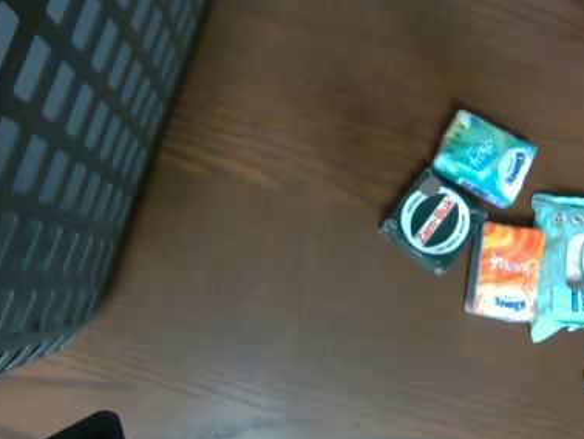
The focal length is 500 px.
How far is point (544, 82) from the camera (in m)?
0.446
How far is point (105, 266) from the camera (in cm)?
36.1
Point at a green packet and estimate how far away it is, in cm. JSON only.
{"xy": [433, 224], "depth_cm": 40.4}
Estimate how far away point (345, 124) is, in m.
0.430
